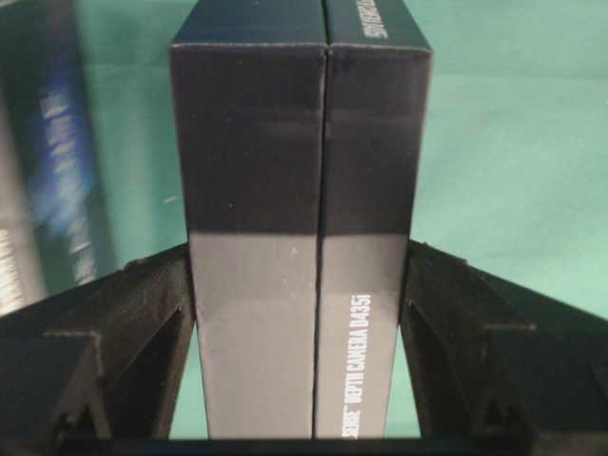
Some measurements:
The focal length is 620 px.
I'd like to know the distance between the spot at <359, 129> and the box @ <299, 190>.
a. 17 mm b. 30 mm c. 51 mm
a.
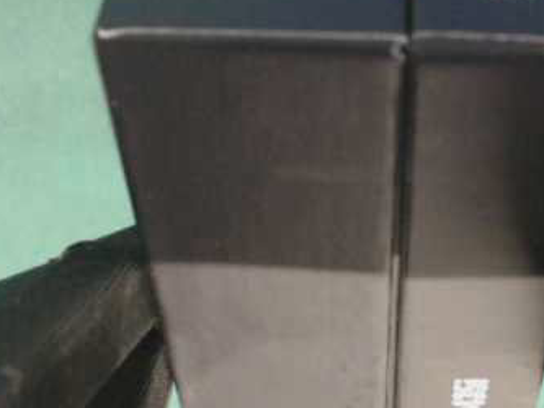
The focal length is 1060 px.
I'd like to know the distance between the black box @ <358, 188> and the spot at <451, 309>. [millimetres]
21 mm.
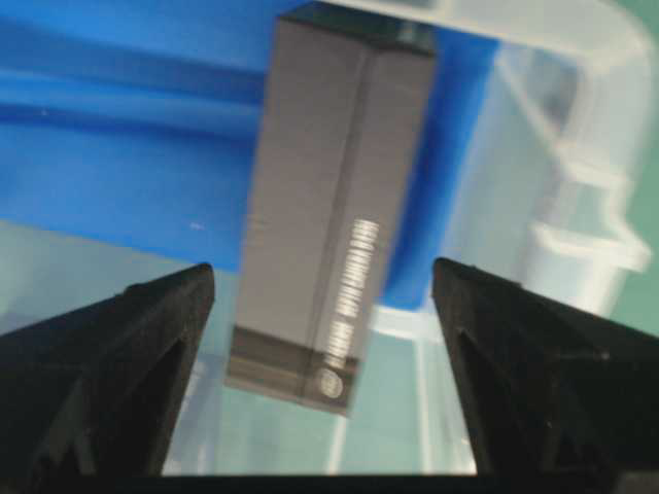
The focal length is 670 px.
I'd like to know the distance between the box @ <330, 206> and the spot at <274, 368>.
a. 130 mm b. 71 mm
b.
